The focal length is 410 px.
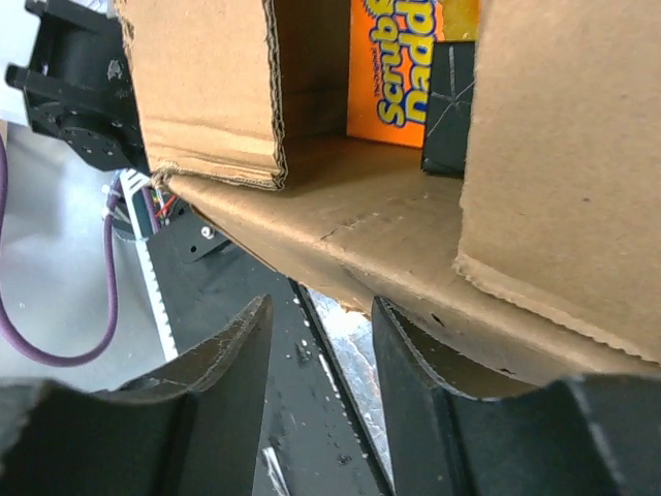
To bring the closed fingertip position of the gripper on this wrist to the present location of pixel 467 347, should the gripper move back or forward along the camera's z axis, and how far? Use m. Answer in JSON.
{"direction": "back", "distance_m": 0.034}

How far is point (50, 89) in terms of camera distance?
23.2 cm

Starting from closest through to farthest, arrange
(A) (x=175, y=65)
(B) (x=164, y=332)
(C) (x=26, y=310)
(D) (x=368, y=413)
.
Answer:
(A) (x=175, y=65), (D) (x=368, y=413), (B) (x=164, y=332), (C) (x=26, y=310)

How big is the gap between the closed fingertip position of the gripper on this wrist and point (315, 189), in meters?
0.051

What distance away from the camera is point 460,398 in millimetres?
58

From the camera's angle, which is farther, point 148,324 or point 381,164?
point 148,324

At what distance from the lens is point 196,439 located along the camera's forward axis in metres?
0.060

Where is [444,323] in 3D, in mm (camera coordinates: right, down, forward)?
(33, 21, 114)

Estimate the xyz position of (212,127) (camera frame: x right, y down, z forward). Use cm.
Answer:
(-4.7, -4.9, 16.3)

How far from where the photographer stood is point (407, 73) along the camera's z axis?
22.0cm

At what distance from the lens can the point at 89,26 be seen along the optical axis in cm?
24.7

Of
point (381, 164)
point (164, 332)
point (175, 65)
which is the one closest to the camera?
point (175, 65)

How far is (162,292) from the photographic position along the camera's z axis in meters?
0.353

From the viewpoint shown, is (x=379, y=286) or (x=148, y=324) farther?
(x=148, y=324)

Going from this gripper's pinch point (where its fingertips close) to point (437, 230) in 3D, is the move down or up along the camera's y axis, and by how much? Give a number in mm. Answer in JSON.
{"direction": "up", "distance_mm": 27}

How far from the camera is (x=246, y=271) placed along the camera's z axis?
32.7cm

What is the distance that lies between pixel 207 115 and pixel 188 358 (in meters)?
0.107

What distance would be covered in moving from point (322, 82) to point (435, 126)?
0.097 meters

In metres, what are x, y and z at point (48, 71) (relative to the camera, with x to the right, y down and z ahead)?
(-0.167, -0.105, 0.238)

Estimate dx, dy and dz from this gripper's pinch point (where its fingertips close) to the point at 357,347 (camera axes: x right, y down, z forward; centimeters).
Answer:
(2.2, 4.7, 13.1)

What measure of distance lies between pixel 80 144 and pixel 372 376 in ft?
0.832

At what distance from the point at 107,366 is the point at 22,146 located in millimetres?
326

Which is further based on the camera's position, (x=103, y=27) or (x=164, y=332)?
(x=164, y=332)

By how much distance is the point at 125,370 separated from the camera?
0.352 meters

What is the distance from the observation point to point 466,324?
10.4 cm

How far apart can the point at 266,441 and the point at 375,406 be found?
0.083 m

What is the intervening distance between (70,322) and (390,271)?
1.279 ft
